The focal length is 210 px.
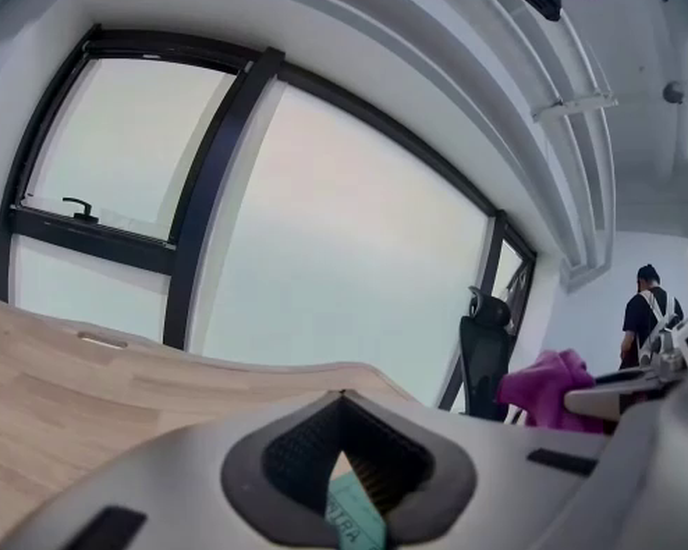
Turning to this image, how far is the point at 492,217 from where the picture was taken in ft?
4.06

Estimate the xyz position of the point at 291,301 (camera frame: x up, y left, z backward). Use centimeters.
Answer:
(-10.3, 20.5, -80.3)

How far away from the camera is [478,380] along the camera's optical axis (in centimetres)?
60.1

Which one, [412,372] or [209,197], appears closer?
[209,197]

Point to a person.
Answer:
(645, 313)

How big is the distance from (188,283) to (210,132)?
49.7cm

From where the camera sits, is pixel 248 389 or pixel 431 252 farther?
pixel 431 252

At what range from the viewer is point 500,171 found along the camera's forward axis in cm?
86.8

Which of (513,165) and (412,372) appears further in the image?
(412,372)

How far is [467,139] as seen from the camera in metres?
0.77

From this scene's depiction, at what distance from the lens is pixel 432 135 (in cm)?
83.4

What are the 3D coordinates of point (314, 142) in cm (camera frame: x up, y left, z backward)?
(52.3, 11.4, -75.7)

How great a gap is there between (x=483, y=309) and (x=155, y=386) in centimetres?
97.7

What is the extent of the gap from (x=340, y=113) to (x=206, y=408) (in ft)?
3.44

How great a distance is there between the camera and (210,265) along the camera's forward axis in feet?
2.21

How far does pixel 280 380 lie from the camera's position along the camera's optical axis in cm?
36.8

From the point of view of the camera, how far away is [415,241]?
1.00m

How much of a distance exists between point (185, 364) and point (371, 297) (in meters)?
0.76
